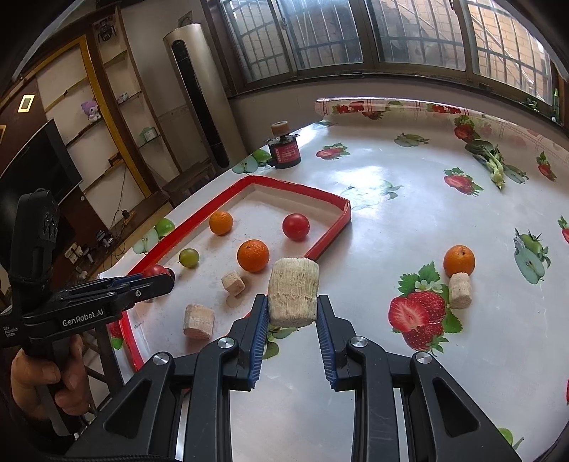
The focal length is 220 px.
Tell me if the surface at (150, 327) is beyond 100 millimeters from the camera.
yes

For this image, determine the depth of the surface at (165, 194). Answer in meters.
1.678 meters

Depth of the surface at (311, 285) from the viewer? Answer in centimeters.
11.7 centimeters

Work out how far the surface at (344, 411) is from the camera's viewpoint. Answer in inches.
5.1 inches

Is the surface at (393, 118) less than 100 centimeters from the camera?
yes

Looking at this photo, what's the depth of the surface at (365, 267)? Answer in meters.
0.218 meters

